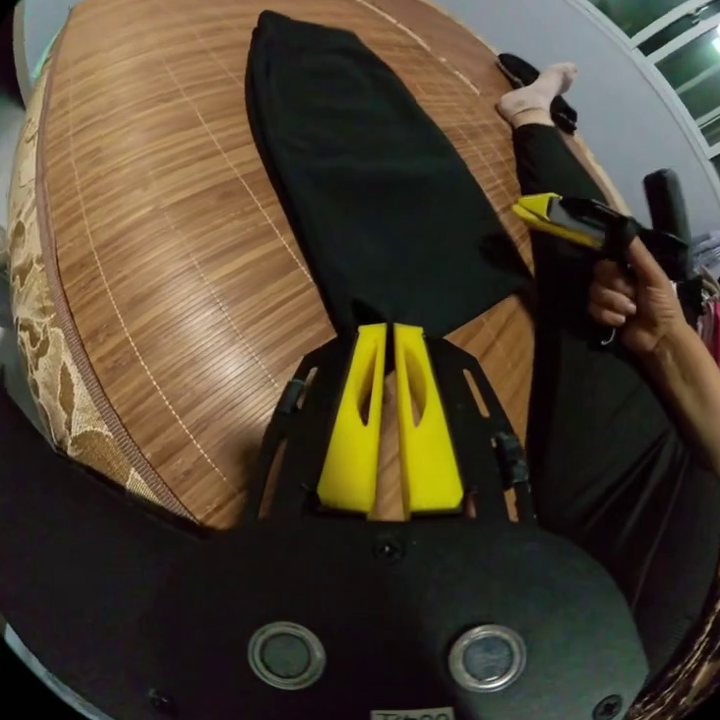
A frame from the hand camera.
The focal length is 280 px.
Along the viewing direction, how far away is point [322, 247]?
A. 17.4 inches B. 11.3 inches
B
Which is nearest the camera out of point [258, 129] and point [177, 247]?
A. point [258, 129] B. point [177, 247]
B
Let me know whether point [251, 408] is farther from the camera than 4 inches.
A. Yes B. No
A
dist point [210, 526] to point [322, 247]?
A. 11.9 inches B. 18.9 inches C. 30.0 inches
A
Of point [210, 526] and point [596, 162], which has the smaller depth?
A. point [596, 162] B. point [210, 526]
B
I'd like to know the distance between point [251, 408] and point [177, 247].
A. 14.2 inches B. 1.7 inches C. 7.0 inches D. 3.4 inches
C
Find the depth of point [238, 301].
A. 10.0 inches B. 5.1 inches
A
